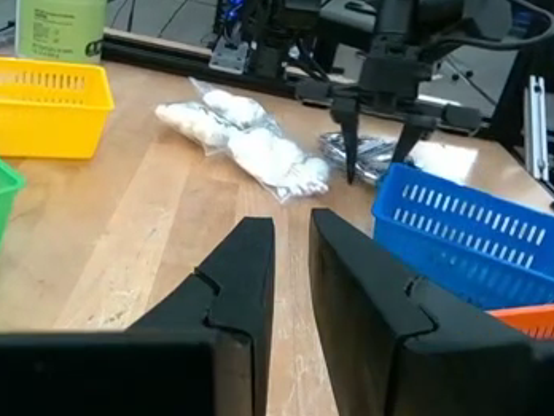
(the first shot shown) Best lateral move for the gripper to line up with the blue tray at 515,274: right.
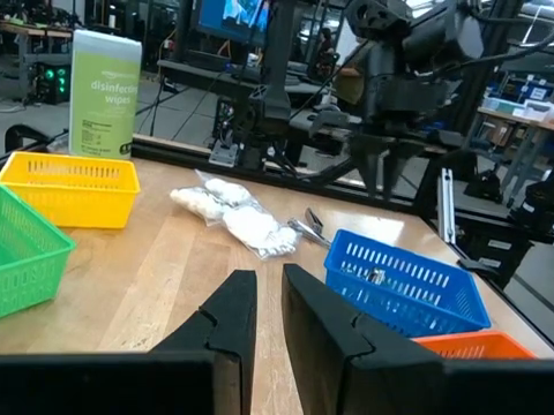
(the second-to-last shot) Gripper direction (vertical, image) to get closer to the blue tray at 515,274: down.
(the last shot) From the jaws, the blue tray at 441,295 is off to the right as seen in the photo.
